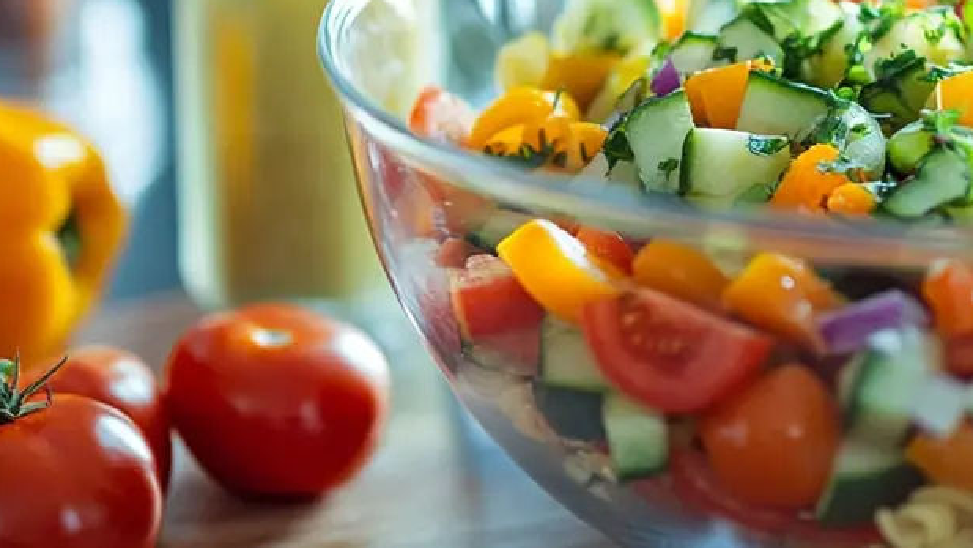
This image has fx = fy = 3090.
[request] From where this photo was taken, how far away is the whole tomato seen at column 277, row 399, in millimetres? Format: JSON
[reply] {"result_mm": 873}
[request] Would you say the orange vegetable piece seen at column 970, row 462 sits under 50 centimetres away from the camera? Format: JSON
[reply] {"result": false}
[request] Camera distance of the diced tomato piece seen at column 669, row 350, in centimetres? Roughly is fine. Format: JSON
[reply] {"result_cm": 72}
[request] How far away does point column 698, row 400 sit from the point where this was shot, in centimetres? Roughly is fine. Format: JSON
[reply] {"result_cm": 72}
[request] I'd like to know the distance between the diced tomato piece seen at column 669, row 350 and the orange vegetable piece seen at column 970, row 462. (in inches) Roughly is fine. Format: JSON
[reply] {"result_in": 3}
